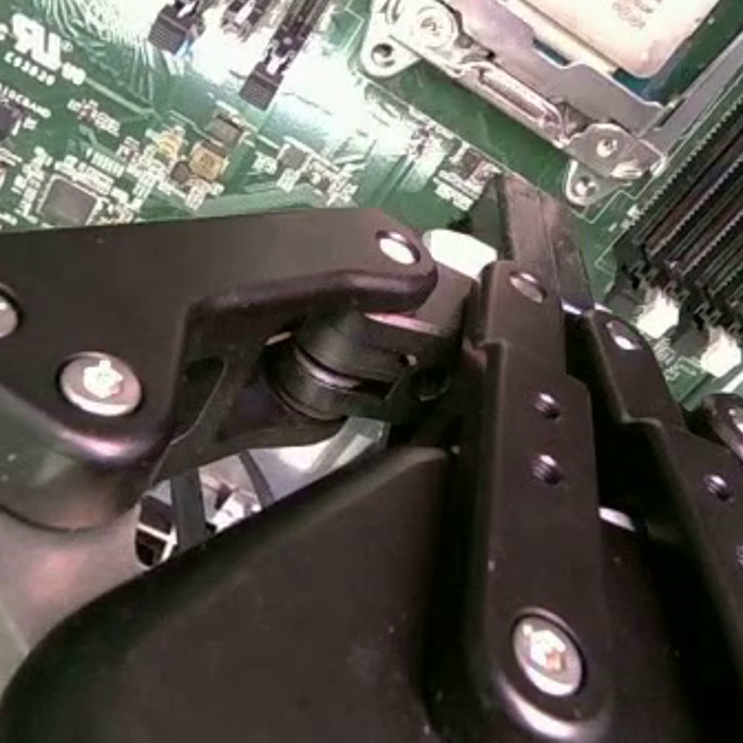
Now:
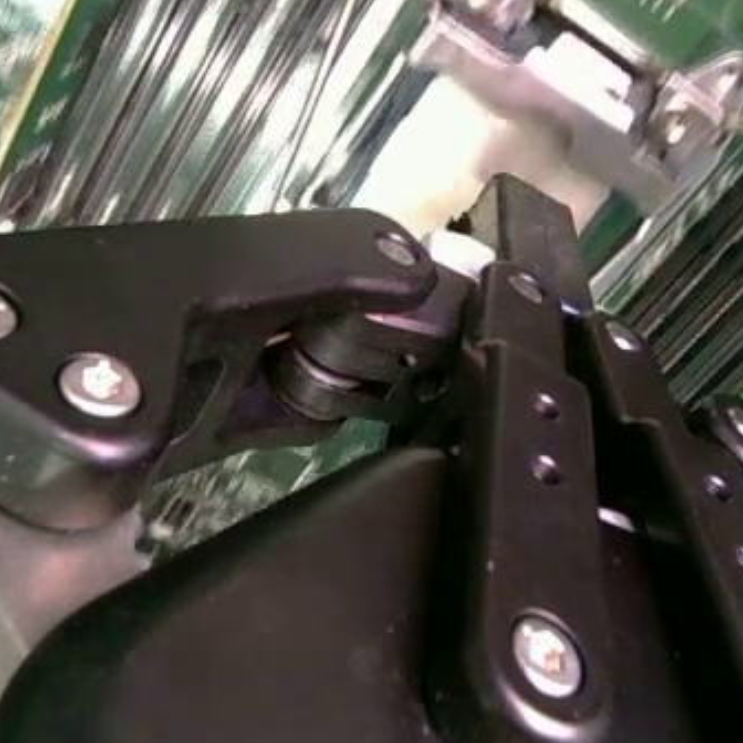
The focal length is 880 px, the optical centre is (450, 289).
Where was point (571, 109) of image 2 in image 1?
out of view
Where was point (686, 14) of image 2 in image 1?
out of view
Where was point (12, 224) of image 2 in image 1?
out of view
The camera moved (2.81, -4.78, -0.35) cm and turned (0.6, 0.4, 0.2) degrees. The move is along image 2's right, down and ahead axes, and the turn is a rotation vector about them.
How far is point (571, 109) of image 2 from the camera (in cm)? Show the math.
In image 1: out of view, so can't triangulate
Estimated depth: about 16.9 cm
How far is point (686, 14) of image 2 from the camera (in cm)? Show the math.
In image 1: out of view, so can't triangulate
Estimated depth: about 16.7 cm
